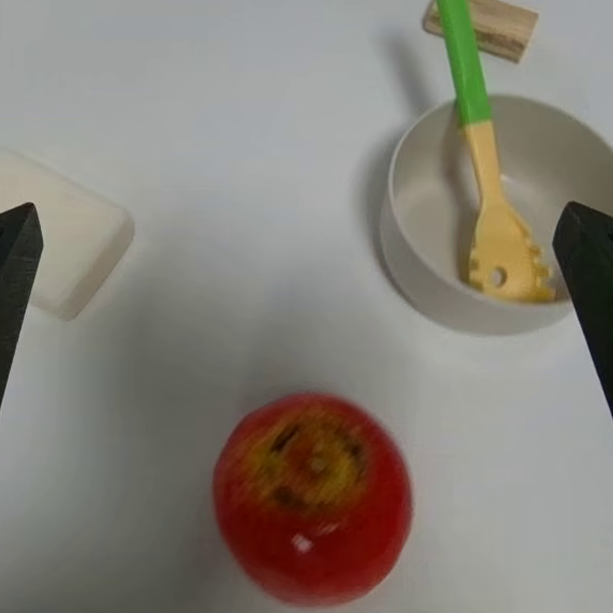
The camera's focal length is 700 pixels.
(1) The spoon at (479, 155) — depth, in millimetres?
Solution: 348mm.
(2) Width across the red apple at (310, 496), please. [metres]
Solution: 0.071m.
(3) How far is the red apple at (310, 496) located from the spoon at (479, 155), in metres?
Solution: 0.195m.
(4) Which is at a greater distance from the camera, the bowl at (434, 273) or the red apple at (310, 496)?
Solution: The bowl.
